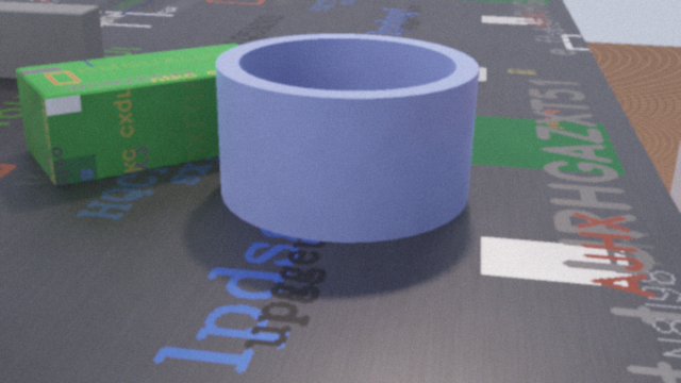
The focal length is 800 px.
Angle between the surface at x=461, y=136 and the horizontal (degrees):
90°
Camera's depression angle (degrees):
23°
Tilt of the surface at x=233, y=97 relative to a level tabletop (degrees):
90°
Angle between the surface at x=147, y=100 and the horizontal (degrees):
90°
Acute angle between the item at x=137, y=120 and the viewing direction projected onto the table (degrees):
57°
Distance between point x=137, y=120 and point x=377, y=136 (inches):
4.1 in
